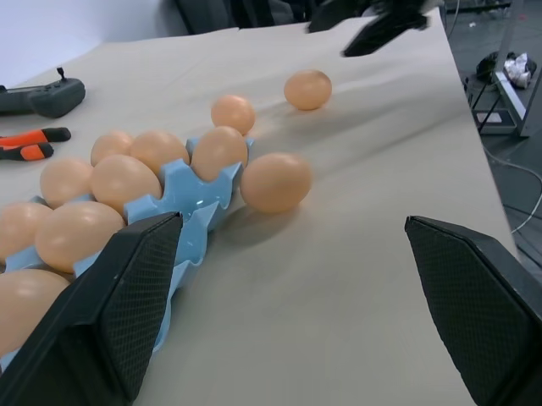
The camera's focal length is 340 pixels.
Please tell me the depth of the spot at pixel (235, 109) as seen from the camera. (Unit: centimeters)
32.5 centimeters.
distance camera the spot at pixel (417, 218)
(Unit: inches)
3.8 inches.
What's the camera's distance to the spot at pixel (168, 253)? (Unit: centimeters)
9.0 centimeters.
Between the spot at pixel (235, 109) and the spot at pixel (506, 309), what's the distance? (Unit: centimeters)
29.7 centimeters.
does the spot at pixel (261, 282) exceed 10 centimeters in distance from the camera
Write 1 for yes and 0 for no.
1
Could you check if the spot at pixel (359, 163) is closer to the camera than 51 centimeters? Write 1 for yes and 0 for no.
1
